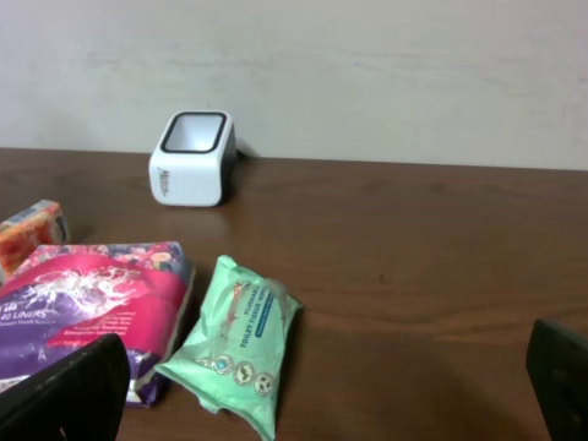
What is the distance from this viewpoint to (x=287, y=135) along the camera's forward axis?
1.932 ft

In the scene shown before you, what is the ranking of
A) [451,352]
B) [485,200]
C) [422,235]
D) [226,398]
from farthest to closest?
[485,200] > [422,235] > [451,352] > [226,398]

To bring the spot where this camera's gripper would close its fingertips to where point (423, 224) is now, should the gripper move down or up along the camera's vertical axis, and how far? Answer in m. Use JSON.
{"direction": "up", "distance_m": 0.030}

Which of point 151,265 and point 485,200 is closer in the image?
point 151,265

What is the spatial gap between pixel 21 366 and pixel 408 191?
42.0 centimetres

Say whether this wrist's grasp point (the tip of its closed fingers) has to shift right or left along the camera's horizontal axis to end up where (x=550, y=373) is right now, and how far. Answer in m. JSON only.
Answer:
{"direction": "right", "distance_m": 0.051}

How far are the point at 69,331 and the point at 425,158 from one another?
18.98 inches

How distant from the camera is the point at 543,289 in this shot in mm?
335

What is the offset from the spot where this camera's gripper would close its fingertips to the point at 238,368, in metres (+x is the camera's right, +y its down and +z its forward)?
(-0.039, 0.056, 0.152)

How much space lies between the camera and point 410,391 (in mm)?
263

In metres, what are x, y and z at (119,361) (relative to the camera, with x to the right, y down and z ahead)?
(-0.040, 0.033, 0.095)

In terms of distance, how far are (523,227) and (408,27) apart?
27.9 cm

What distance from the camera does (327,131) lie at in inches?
22.60

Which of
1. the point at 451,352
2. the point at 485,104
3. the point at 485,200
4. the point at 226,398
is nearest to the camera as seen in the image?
the point at 226,398

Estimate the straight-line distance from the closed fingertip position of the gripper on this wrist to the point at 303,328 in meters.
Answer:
0.227

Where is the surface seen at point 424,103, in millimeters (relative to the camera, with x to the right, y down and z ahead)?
(178, -159, 527)

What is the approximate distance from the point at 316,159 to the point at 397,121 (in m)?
0.130

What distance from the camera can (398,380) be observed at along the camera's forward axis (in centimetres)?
27.1

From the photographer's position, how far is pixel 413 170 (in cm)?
55.1

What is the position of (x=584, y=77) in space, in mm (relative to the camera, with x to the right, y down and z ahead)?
(366, -180, 473)

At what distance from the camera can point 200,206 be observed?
0.493 metres

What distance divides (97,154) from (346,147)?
0.394m

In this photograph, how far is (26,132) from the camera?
670 mm

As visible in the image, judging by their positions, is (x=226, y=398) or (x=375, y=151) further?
(x=375, y=151)

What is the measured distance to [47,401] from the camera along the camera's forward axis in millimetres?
72

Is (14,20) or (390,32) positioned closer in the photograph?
(390,32)
